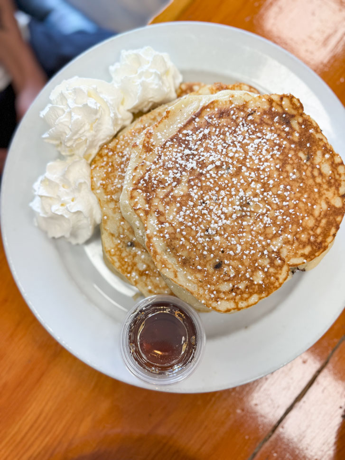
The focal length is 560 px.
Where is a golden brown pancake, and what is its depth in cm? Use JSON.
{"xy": [109, 203], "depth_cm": 40.3}
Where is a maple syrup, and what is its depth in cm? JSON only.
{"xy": [162, 339], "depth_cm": 40.6}
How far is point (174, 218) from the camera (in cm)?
37.6
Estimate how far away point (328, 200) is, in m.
0.384
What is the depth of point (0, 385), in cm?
42.0
